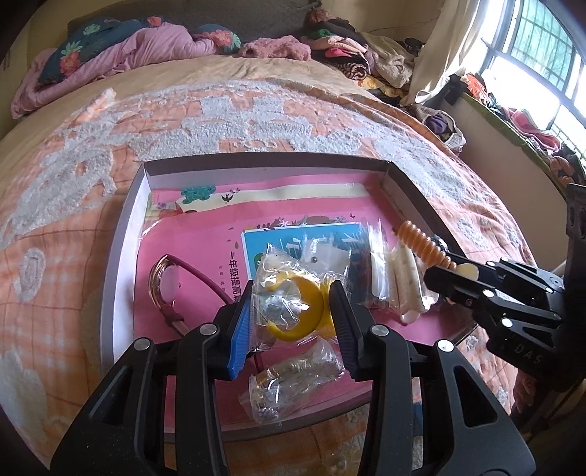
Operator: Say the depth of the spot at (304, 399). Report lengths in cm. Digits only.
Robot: 10.7
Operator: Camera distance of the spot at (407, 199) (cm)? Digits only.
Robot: 25.5
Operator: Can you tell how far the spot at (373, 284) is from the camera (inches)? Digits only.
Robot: 6.5
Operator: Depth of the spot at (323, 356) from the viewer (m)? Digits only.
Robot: 0.118
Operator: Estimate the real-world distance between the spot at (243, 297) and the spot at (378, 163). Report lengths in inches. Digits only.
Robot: 9.8
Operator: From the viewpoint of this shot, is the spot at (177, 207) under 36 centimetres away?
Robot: Yes
